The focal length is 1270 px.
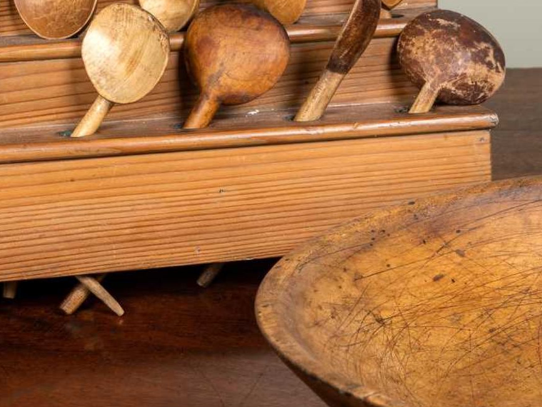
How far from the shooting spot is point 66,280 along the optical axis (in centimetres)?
97

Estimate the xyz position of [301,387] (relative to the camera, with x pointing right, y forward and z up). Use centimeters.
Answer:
(2, 79, -11)

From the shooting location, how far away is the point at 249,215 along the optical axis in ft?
2.97

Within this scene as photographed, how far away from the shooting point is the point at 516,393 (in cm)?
74

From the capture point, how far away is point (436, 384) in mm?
742

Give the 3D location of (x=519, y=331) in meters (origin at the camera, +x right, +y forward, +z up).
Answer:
(0.16, 0.80, -0.08)

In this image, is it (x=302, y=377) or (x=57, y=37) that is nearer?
(x=302, y=377)

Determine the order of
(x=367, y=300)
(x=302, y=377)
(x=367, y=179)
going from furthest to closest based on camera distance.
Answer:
(x=367, y=179) → (x=367, y=300) → (x=302, y=377)

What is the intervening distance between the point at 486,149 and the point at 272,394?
0.90 ft

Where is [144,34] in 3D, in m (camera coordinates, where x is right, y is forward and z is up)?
(-0.09, 0.88, 0.12)

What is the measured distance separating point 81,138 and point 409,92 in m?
0.27

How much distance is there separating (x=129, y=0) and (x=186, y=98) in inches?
3.3

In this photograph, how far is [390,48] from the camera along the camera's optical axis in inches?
38.2

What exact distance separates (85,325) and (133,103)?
6.4 inches

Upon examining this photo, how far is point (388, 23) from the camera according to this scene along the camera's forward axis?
96 cm

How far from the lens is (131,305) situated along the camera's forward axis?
0.92m

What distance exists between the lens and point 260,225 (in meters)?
0.91

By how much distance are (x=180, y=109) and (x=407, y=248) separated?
216 mm

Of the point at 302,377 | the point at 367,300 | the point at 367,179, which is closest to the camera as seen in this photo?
the point at 302,377

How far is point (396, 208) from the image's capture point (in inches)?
33.2

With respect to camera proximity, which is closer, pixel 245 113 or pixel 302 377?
pixel 302 377

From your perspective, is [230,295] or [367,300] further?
[230,295]

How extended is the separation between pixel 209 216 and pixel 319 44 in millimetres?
162
